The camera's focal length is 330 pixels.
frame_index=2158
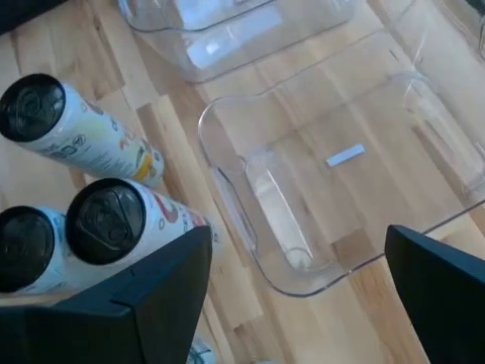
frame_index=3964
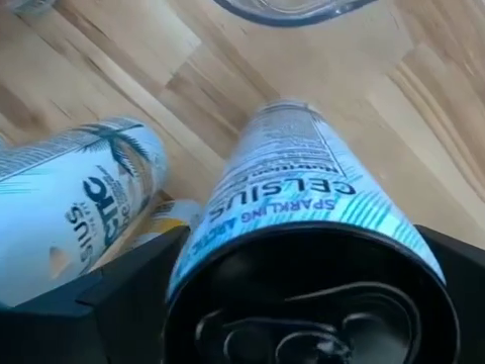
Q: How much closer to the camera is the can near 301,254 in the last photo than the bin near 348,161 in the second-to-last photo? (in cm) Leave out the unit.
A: 28.9
